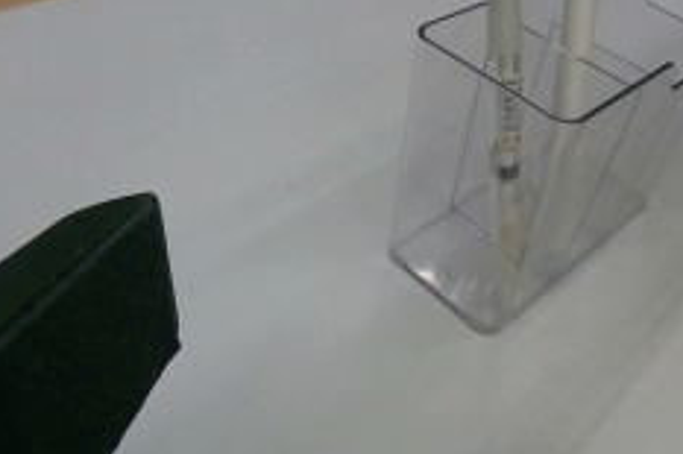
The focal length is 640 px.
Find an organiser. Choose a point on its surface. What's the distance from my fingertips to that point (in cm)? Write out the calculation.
Where the fingertips would meet: pixel (475, 260), depth ~ 11.2 cm
Organiser: pixel (485, 256), depth ~ 22.7 cm
Forward = object depth - fingertip depth = 22.7 - 11.2 = 11.5 cm
Right of the fingertips ~ 1.4 cm
Down from the fingertips ~ 0.1 cm
Straight-line distance = sqrt(forward**2 + right**2 + down**2) = sqrt(11.5**2 + 1.4**2 + 0.1**2) = 11.6 cm
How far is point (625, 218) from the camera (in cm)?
29.2
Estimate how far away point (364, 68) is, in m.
0.37
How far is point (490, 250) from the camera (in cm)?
22.3
